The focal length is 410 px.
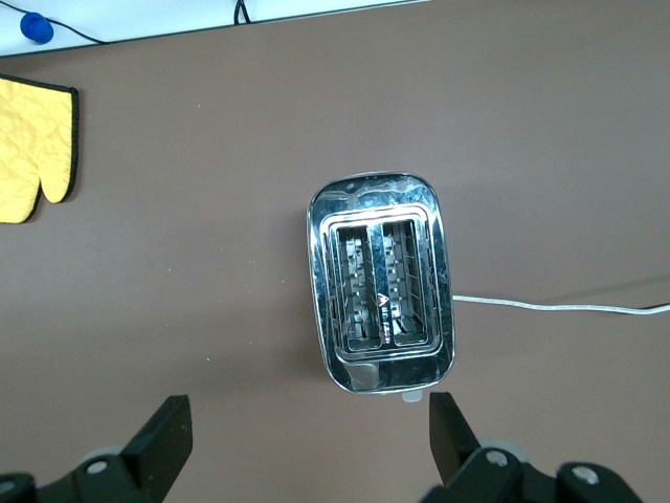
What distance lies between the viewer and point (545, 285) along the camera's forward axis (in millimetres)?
623

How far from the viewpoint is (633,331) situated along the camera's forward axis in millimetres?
620

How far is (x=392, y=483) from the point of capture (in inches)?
25.06

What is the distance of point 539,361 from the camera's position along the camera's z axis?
62.5 cm

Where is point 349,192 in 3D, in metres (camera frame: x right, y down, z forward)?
(0.013, -0.067, 0.449)

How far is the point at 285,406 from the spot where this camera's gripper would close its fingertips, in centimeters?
51.3

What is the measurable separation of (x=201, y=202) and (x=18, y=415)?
1.486 ft

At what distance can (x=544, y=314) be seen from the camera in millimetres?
624

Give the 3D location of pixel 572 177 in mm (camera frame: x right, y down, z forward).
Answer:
(361, -116, 620)

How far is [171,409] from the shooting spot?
5.34 inches

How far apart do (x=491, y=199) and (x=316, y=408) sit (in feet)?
1.392

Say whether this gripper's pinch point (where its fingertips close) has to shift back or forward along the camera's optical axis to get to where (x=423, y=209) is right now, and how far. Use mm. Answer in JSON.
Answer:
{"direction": "forward", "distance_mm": 283}

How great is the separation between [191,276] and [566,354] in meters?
0.599

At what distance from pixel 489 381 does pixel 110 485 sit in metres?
0.623

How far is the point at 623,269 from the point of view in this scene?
0.619 meters

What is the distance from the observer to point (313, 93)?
62.9 centimetres

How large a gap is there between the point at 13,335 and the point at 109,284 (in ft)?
0.583

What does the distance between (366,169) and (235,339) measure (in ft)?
1.104

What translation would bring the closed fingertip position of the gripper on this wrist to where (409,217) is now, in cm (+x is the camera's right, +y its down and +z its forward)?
(9.1, -9.9, 28.4)

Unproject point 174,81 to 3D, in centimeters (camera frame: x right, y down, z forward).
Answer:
(-25.8, -27.1, 63.5)

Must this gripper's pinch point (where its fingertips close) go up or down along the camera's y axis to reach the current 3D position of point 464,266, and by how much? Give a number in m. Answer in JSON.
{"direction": "up", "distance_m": 0.039}

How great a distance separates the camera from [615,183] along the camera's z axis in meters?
0.618
